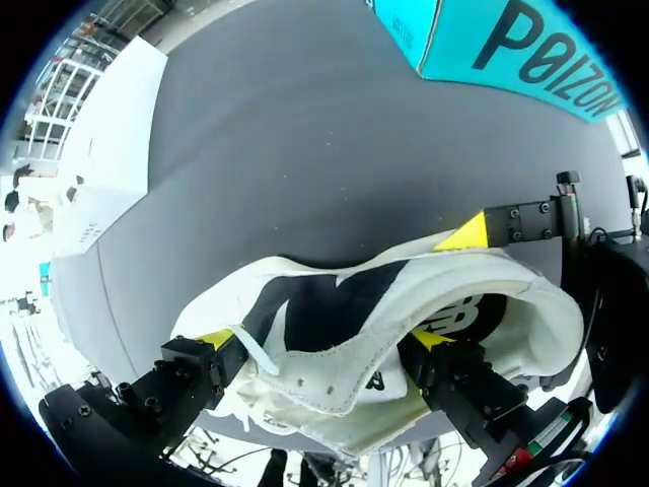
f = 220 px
Is the shoe at (x=355, y=346) out past 10 centimeters from the camera?
No

distance camera the spot at (x=236, y=217)
Report lengths in centimetres. Digits only.
17.4

Please tell me the depth of the spot at (x=347, y=141) as seen from the camera. Report lengths in centimetres. Digits only.
15.4

Straight-line distance, the spot at (x=147, y=237) to the shoe at (x=355, y=346)? Report lengths in centimetres. Digits only.
26.9

Which one is deeper in the image, the spot at (x=147, y=237) or the spot at (x=349, y=355)?
spot at (x=147, y=237)

what is distance of the spot at (x=330, y=163) to the camera
Report lengths in centimetres. Digits only.
15.8

Please compute the straight-line distance between the spot at (x=236, y=217) and the spot at (x=397, y=186). Report lengths in centimetres. Digits only.
13.5

depth of the spot at (x=269, y=155)
Report lengths in centimetres. Digits only.
16.5

